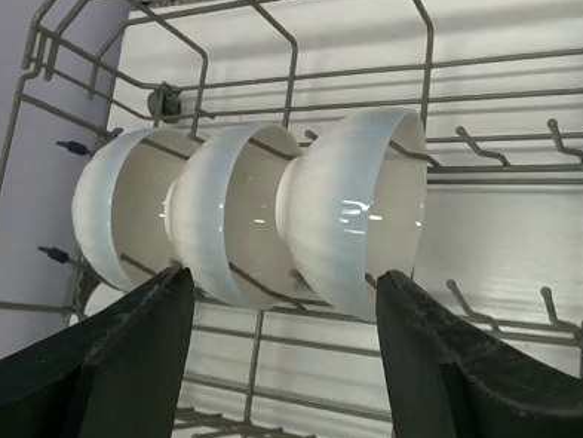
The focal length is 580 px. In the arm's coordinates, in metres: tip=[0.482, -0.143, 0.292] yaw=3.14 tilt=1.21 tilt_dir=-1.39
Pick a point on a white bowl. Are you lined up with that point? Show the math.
White bowl: at (350, 199)
Spot straight below the gripper: (465, 339)
Error right in the image ≈ -0.024 m
Error up in the image ≈ 0.058 m
Image right, in the arm's axes = (cos(yaw), sin(yaw)) = (cos(3.14), sin(3.14)) = (-1.000, 0.002)
Image up, in the arm's axes = (-sin(yaw), cos(yaw)) = (-0.002, -1.000)
Move = error right * image right + error up * image up = -0.024 * (-1.000, 0.002) + 0.058 * (-0.002, -1.000) = (0.024, -0.058) m
New position = tip + move = (0.482, -0.143) + (0.024, -0.058) = (0.506, -0.201) m
Distance to move = sqrt(0.024^2 + (-0.058)^2) = 0.063 m
Lined up (within 0.02 m)? 0.063 >= 0.02, so no
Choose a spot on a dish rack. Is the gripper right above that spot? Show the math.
Dish rack: at (579, 52)
Spot straight below the gripper: (465, 339)
Error right in the image ≈ 0.089 m
Error up in the image ≈ 0.173 m
Image right, in the arm's axes = (cos(yaw), sin(yaw)) = (cos(3.14), sin(3.14)) = (-1.000, 0.002)
Image up, in the arm's axes = (-sin(yaw), cos(yaw)) = (-0.002, -1.000)
Move = error right * image right + error up * image up = 0.089 * (-1.000, 0.002) + 0.173 * (-0.002, -1.000) = (-0.089, -0.173) m
New position = tip + move = (0.482, -0.143) + (-0.089, -0.173) = (0.393, -0.316) m
Distance to move = sqrt((-0.089)^2 + (-0.173)^2) = 0.195 m
Lined up (within 0.02 m)? 0.195 >= 0.02, so no
